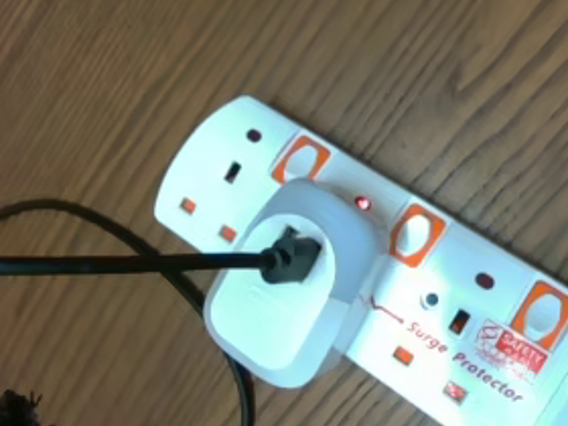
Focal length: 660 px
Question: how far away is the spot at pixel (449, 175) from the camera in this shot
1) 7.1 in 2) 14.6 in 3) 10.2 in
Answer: 3

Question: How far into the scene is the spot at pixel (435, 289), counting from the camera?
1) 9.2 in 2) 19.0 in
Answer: 1

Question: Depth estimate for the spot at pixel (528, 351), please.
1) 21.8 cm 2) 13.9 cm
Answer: 1

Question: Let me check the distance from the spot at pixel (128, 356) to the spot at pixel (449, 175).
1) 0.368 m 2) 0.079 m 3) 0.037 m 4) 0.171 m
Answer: 4

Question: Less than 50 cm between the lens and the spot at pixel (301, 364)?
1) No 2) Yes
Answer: 2

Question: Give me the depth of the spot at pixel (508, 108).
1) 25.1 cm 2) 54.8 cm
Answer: 1

